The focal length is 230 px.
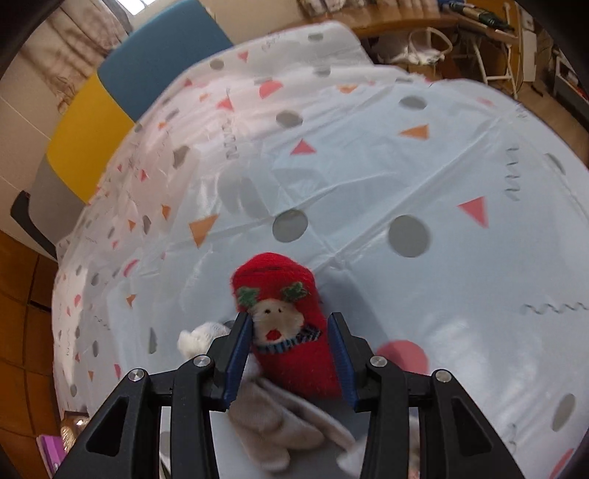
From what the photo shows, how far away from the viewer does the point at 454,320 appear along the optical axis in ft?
0.362

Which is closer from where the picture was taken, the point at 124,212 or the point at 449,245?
the point at 449,245

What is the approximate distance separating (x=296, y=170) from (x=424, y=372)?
7.57 inches

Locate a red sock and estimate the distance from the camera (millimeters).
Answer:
(291,332), 124 millimeters

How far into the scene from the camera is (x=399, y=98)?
0.633ft

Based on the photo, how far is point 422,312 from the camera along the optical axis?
4.80 inches

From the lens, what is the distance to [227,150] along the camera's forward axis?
204 mm

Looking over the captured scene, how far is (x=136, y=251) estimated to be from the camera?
0.968 ft

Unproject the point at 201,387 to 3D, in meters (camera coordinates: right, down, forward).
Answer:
(-0.031, 0.046, 0.066)

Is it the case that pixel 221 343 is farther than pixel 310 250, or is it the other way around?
pixel 310 250

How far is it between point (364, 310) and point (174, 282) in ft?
0.552

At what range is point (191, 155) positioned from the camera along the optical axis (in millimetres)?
216

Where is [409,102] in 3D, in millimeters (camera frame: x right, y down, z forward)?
(136, -175, 184)

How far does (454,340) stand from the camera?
10.6 centimetres

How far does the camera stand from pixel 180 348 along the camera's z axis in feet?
0.409

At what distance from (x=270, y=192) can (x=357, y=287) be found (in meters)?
0.113

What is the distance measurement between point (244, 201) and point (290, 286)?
103 mm

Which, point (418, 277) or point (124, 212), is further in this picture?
point (124, 212)
